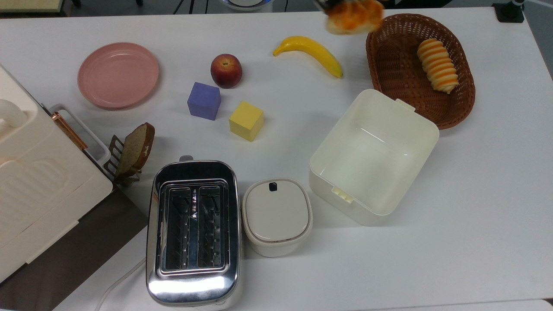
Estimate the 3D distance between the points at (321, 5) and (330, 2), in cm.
5.2
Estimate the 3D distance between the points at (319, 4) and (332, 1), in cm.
5.3
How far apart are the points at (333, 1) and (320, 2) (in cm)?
6.1
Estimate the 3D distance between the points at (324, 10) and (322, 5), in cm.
7.9
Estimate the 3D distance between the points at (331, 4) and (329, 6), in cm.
0.6
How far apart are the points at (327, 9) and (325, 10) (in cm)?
0.9
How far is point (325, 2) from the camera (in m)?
0.67
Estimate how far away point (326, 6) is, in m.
0.69
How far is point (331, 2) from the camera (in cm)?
70.5
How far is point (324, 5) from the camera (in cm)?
67.9
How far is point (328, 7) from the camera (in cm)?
73.0
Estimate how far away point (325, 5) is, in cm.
68.6
